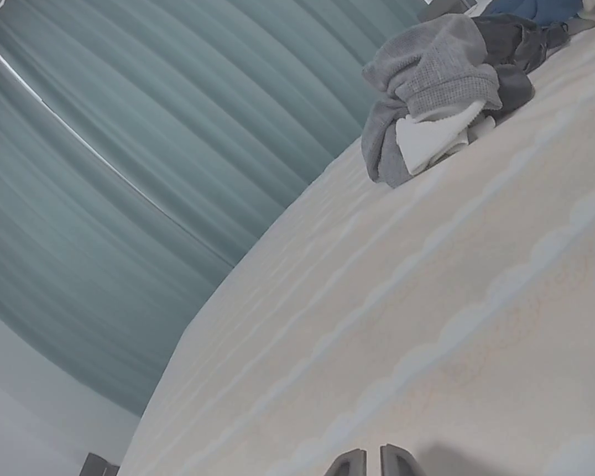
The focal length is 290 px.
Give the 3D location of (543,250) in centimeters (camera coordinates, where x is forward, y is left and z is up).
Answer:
(10.0, -10.9, 0.0)

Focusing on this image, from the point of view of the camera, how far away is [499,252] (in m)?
0.122

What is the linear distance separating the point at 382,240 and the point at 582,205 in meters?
0.159

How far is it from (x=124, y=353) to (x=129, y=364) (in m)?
0.094

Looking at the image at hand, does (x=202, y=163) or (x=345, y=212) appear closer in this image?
(x=345, y=212)

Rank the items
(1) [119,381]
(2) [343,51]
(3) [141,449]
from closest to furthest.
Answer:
1. (3) [141,449]
2. (2) [343,51]
3. (1) [119,381]

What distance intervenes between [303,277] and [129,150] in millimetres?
1497

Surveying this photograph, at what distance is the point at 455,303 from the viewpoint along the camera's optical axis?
0.124 metres

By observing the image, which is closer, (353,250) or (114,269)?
(353,250)

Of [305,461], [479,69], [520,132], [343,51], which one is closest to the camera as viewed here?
[305,461]

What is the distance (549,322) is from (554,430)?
0.042 metres

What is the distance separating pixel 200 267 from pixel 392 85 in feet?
4.933

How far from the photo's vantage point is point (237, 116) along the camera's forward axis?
141.0cm

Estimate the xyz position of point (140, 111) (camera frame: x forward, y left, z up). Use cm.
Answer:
(139.2, 80.2, 65.2)

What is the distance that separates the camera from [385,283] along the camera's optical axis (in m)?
0.190

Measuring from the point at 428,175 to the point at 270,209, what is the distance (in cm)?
131.7

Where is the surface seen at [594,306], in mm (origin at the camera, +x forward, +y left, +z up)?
(65, -103, -18)

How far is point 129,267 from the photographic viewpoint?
1625 mm

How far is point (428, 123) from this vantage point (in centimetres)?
25.8

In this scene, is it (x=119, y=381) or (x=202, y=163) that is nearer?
(x=202, y=163)

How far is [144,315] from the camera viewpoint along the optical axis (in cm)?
171.9

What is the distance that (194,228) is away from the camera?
156.7 centimetres

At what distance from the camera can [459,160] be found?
224 millimetres
